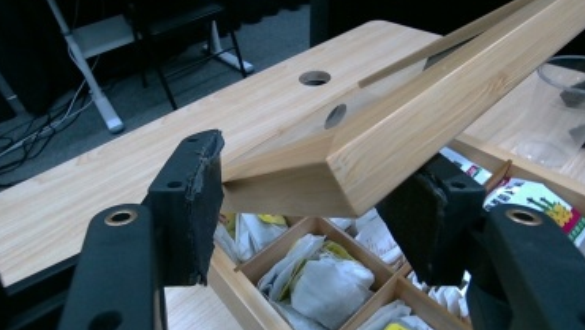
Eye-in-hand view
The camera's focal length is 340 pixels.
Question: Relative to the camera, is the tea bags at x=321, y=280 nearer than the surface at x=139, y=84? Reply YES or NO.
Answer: YES

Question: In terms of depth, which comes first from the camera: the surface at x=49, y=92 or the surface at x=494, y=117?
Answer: surface at x=494, y=117

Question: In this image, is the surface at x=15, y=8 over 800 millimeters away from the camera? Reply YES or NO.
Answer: YES

